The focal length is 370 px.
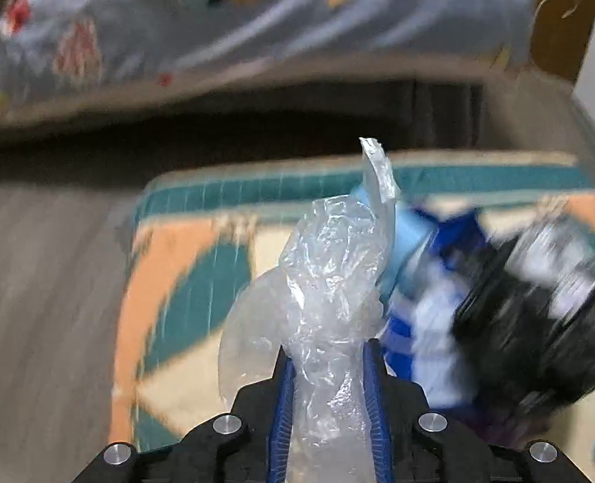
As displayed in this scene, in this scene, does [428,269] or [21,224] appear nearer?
[428,269]

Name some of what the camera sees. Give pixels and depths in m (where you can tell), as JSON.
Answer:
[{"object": "grey-blue quilt", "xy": [225, 3], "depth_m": 0.494}, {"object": "crumpled clear plastic bag", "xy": [332, 300]}]

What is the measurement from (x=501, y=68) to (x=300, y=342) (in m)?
0.477

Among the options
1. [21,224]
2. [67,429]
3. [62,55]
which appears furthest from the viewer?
[21,224]

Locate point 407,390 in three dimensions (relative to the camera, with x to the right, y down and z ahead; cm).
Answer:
(2.8, 3.9, 8.6)

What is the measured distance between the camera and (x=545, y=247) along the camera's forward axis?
18.9cm

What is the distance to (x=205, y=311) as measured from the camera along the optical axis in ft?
0.916

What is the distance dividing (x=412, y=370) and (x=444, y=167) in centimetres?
27.2

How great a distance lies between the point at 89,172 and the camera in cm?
81.7

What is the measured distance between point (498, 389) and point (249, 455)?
143mm

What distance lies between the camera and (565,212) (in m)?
0.320

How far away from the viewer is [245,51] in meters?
0.520

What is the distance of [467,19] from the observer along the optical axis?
1.233 ft

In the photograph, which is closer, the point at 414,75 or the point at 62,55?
the point at 414,75

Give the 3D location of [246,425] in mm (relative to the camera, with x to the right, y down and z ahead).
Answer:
(-12, 40, 74)

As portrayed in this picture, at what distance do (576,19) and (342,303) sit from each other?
5.003 ft

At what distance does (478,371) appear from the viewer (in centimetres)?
15.8

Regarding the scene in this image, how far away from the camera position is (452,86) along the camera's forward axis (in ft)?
1.669
